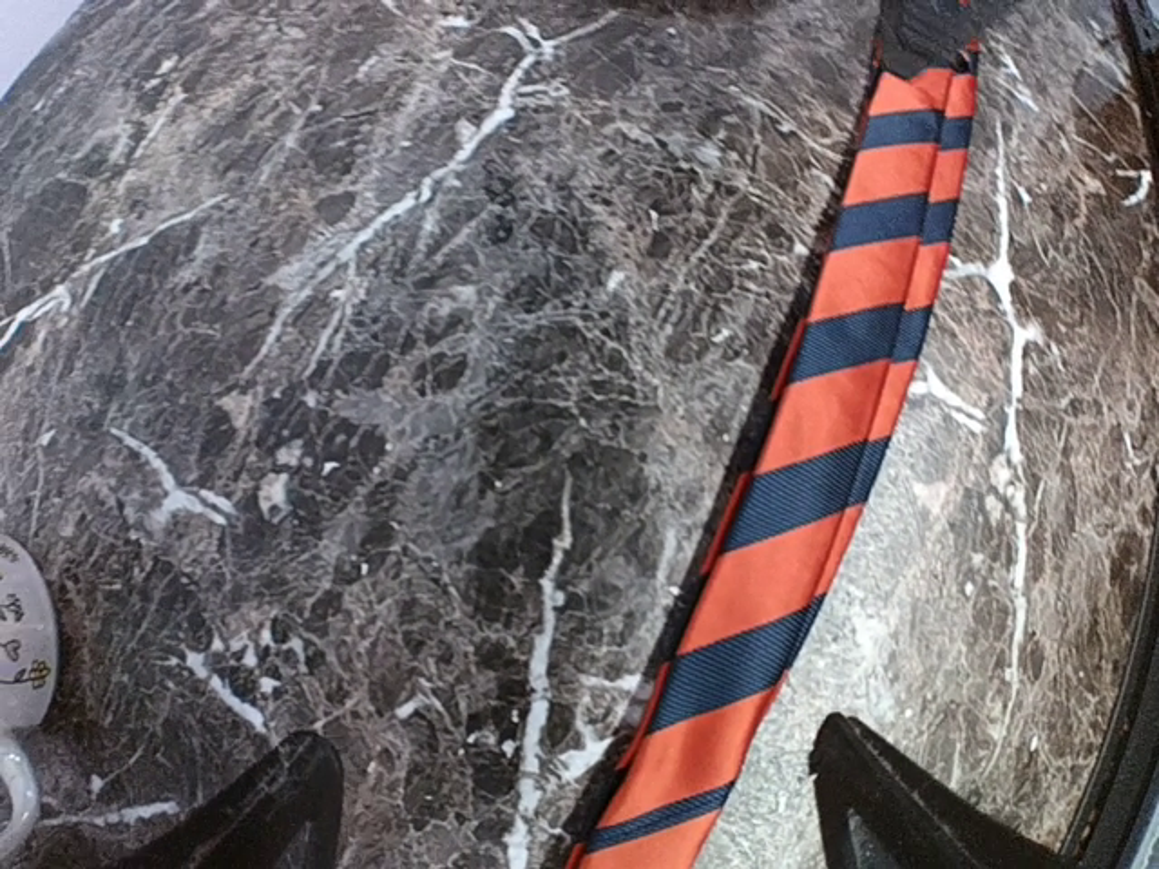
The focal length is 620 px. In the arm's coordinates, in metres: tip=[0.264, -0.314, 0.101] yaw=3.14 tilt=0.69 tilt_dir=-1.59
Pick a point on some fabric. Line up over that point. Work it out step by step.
Fabric: pixel (790, 520)
Going straight down, the gripper lands at: (574, 694)
Gap right in the image ≈ 0.065 m
Gap up in the image ≈ 0.049 m
Image right, in the arm's axes = (cos(yaw), sin(yaw)) = (cos(3.14), sin(3.14)) = (-1.000, 0.002)
Image up, in the arm's axes = (-sin(yaw), cos(yaw)) = (-0.002, -1.000)
Move = gap right × image right + gap up × image up = 0.065 × (-1.000, 0.002) + 0.049 × (-0.002, -1.000) = (-0.065, -0.049) m
New position = tip + move = (0.264, -0.314) + (-0.065, -0.049) = (0.199, -0.363) m
Length of the move = √((-0.065)² + (-0.049)²) = 0.081 m
Lined up to begin with (within 0.02 m)? 0.081 ≥ 0.02, so no
